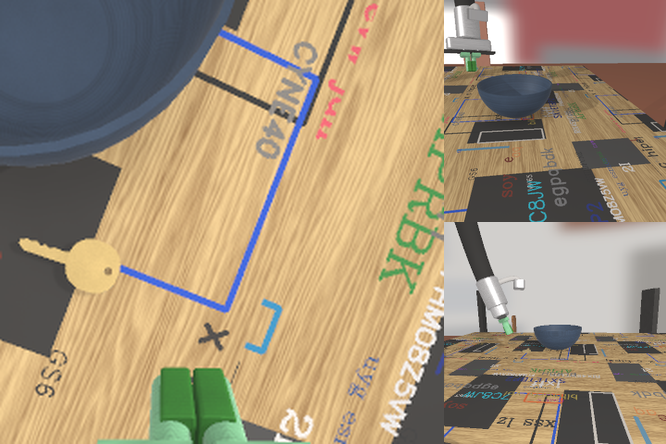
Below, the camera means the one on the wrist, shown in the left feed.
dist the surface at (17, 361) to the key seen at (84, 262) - 59 mm
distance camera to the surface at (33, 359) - 157 mm
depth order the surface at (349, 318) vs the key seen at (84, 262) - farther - the surface at (349, 318)
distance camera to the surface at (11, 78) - 182 mm
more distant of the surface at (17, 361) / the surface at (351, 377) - the surface at (351, 377)
